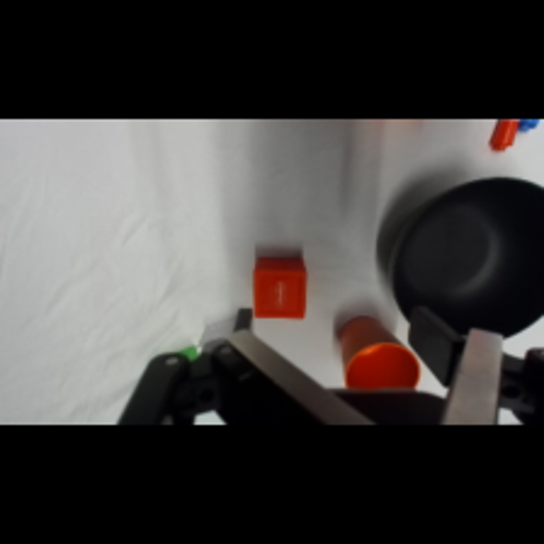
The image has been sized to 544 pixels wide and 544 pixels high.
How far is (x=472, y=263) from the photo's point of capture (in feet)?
1.141

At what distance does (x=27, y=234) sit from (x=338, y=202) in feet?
1.227

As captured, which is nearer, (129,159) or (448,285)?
(129,159)

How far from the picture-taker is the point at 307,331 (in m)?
0.386

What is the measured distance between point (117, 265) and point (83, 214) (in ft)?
0.229

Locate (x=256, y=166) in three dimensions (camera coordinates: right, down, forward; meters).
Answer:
(-0.019, -0.122, 0.326)

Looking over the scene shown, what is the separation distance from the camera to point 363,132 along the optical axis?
312mm

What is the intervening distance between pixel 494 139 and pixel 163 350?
1.516 feet

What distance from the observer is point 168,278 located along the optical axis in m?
0.369

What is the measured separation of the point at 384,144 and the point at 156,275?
306 mm

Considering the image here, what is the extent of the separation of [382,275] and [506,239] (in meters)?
0.138

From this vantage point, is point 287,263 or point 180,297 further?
point 180,297

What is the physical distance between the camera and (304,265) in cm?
33.4

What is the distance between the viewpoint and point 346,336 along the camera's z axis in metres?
0.357

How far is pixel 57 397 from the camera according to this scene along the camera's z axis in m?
0.428

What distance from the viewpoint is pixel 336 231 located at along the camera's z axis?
0.345 meters

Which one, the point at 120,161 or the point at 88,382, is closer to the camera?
the point at 120,161

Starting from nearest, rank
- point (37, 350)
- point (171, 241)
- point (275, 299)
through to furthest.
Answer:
point (275, 299), point (171, 241), point (37, 350)

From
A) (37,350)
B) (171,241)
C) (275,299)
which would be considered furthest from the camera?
(37,350)

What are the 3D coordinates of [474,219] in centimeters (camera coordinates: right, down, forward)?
(22.8, -6.3, 33.2)

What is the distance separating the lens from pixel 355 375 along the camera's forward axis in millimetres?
348

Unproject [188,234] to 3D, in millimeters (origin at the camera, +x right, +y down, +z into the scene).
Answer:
(-101, -50, 351)

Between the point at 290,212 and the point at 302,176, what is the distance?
0.138ft
